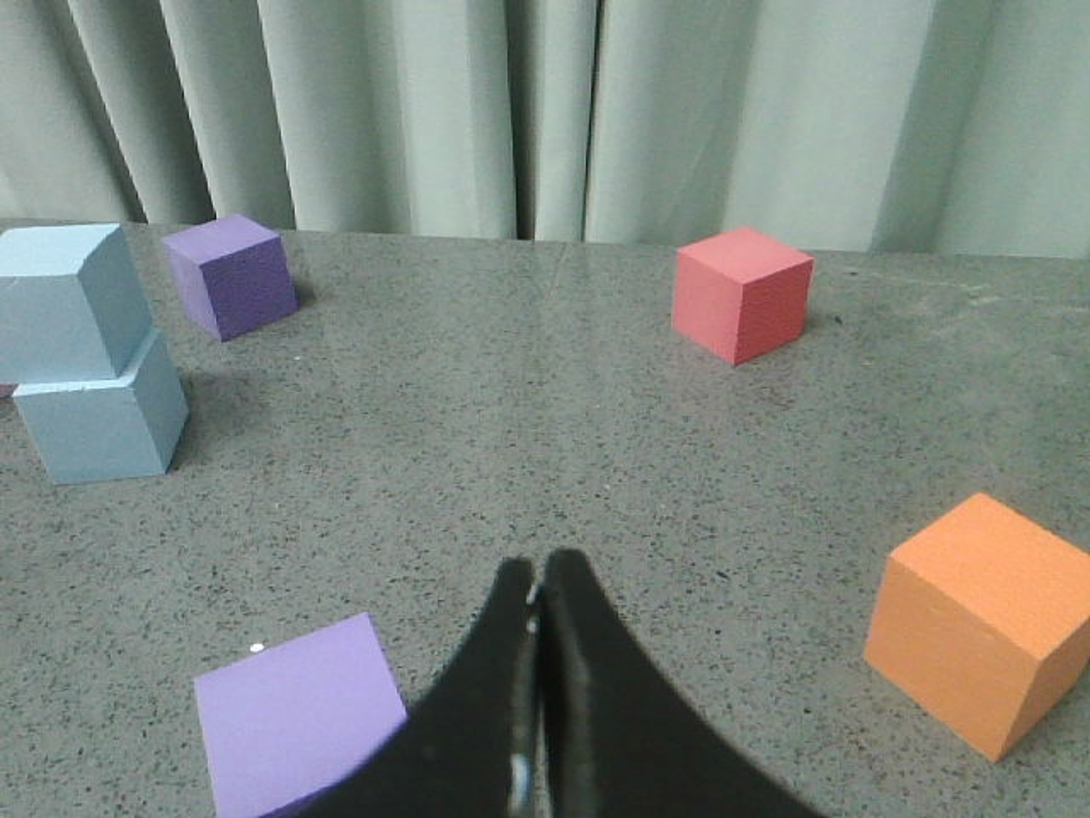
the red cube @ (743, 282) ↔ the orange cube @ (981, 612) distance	25.7 centimetres
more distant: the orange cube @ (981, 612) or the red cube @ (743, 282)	The red cube
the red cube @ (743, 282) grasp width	8.2 centimetres
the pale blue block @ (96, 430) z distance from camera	44.5 centimetres
